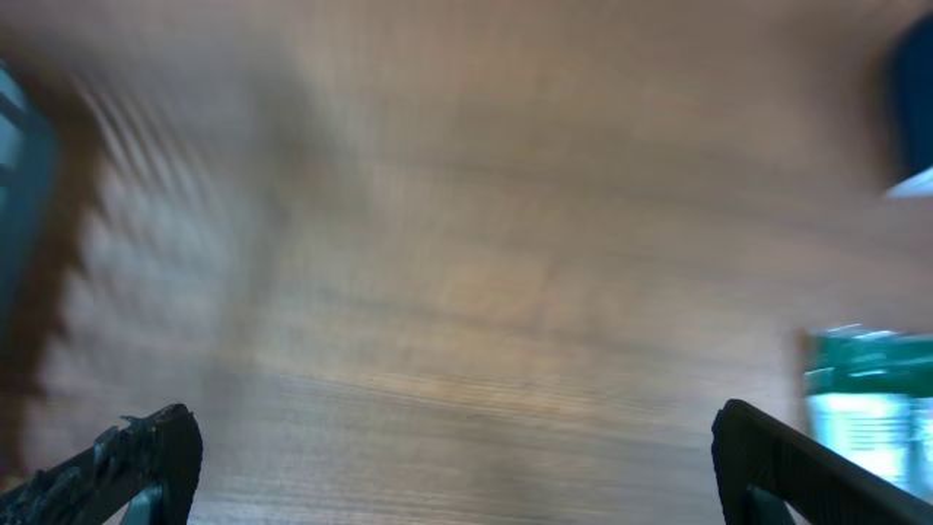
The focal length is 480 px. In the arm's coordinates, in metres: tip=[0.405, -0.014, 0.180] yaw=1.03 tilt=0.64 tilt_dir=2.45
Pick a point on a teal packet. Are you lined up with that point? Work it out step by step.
Teal packet: pixel (869, 365)
Going straight down, the gripper lands at: (430, 376)
Offset right in the image ≈ 0.296 m
Offset up in the image ≈ 0.008 m
Image right, in the arm's axes = (cos(yaw), sin(yaw)) = (cos(1.03), sin(1.03)) = (0.515, 0.857)
Image up, in the arm's axes = (-sin(yaw), cos(yaw)) = (-0.857, 0.515)
Move = offset right · image right + offset up · image up = 0.296 · (0.515, 0.857) + 0.008 · (-0.857, 0.515) = (0.146, 0.258) m
Target = tip + move = (0.405, -0.014) + (0.146, 0.258) = (0.551, 0.244) m
Length of the move = √(0.146² + 0.258²) = 0.296 m
Lined up (within 0.02 m)? 0.296 ≥ 0.02, so no
